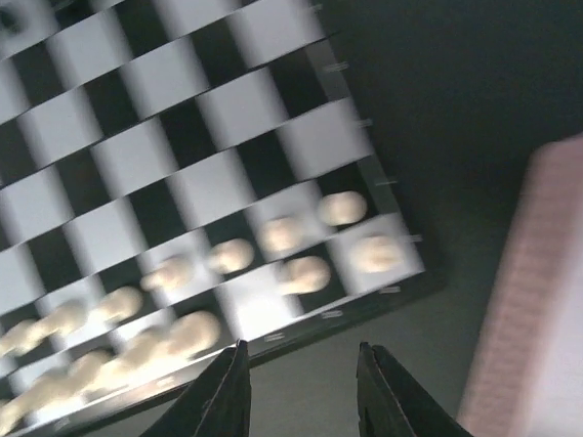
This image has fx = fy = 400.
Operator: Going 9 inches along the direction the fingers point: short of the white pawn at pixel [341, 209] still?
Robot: no
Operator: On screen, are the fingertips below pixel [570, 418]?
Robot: no
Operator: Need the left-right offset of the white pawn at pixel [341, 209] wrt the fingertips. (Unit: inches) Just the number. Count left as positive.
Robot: -0.8
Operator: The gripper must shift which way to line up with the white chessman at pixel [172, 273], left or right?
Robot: left
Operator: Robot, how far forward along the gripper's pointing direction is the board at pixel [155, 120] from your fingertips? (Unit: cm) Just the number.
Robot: 14.1
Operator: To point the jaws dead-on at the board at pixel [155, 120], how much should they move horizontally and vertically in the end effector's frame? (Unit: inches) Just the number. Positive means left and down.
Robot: 3.1, -1.2
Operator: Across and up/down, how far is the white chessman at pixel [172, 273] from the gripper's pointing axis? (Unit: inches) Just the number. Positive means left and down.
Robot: 2.5, 1.4
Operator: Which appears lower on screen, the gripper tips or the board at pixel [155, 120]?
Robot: the gripper tips
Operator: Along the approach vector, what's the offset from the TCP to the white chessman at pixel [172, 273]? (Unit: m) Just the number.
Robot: 0.097
